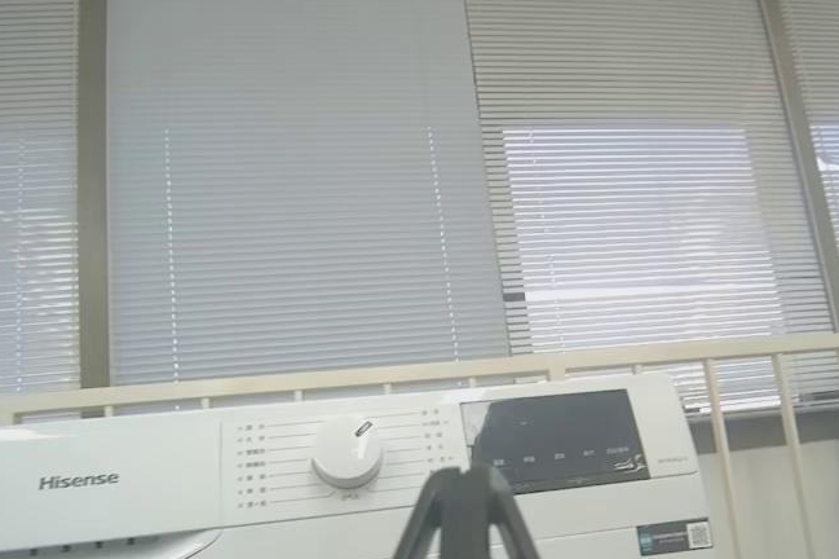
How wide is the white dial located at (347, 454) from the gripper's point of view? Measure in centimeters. About 5.1 centimeters
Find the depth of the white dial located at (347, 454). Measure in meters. About 0.476 meters
